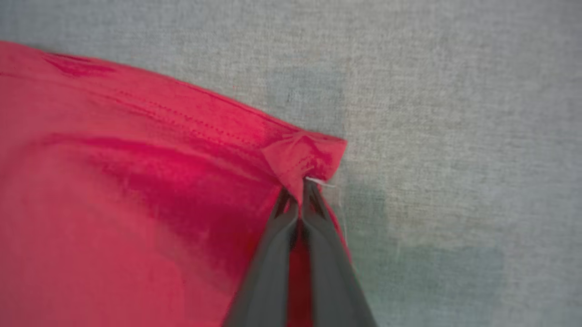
the depth at the surface at [471, 105] in inches? Round it. 3 inches.
Compute the depth of the surface at [425, 242] in camera coordinates. (in inches) Round it. 3 inches.
distance camera the surface at [262, 88]
(in inches) Round it. 3 inches.
Between the surface at [268, 71] and the surface at [381, 233], how far is it in inches? Round it. 3 inches.
the surface at [286, 57] further than 7 inches from cam No.
I want to know how far the surface at [268, 71] is from the camera. (in inches) Round it. 3 inches.
Estimate the distance that separates the surface at [425, 242] and the surface at [262, 88]. (in inches) Round it. 3 inches.
